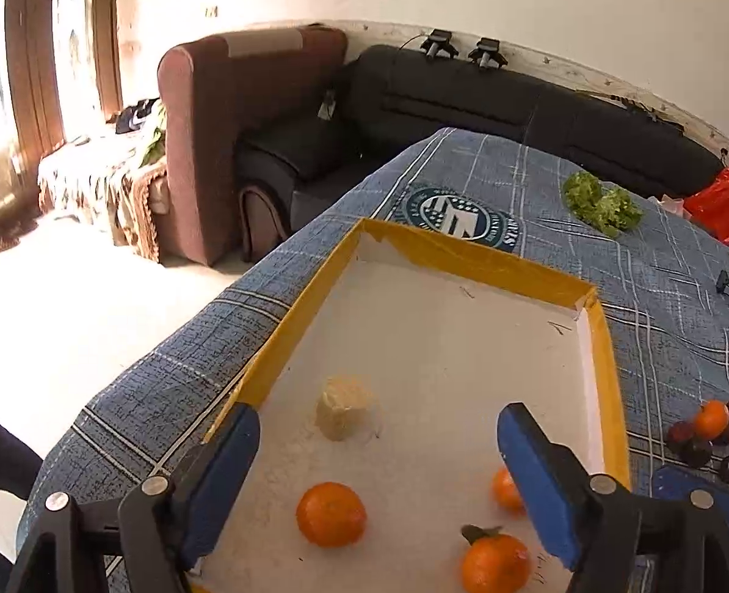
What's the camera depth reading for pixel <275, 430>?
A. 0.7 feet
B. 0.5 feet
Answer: A
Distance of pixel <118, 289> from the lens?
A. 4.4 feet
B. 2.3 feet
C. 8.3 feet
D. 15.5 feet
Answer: A
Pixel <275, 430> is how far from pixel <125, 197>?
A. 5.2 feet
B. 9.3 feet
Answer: A
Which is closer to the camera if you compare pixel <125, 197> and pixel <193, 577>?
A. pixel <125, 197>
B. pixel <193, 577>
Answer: B
